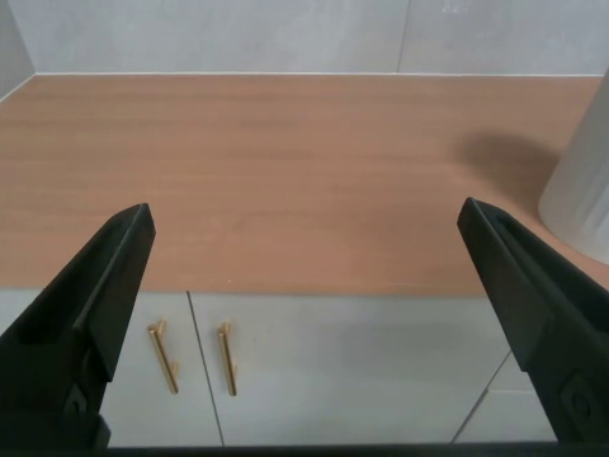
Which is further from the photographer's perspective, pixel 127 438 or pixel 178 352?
pixel 127 438

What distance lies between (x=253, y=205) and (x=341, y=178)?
0.133 meters

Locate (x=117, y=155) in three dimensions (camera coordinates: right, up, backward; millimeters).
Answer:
(-277, 108, -590)

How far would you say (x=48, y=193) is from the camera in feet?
1.683

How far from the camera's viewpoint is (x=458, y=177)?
0.583 metres

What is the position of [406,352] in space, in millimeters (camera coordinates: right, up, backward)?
(124, -153, -516)

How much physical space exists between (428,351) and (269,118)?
1.443ft

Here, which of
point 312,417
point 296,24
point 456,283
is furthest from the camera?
point 296,24

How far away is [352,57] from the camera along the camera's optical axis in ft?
2.795

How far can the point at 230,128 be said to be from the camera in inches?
26.27

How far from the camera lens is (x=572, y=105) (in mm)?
789

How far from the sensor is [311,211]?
508mm

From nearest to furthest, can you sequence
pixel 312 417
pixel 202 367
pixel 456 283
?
pixel 456 283 → pixel 202 367 → pixel 312 417

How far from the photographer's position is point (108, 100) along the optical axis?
0.737m

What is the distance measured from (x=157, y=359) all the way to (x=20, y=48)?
0.706m

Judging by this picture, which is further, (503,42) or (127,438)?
(503,42)

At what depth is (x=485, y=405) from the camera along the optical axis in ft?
2.089

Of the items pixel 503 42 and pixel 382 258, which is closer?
pixel 382 258

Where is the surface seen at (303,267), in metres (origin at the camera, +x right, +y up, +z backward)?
(-0.002, -0.041, -0.436)

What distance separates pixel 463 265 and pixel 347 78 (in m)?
0.546

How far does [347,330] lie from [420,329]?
0.083 metres

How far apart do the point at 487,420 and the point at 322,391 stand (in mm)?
296

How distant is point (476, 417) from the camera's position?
66.6cm
